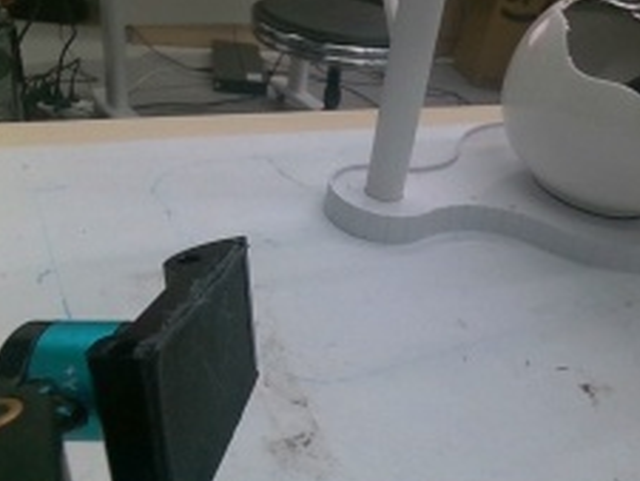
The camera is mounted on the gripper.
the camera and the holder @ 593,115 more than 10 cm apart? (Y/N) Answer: Y.
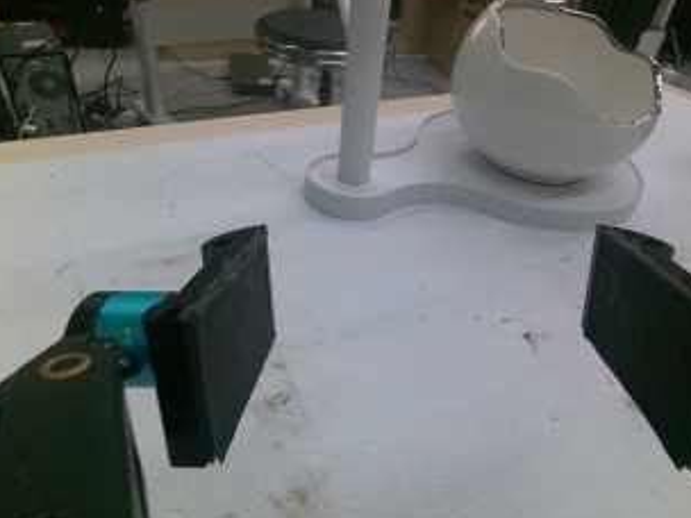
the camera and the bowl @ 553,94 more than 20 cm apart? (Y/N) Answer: Y.
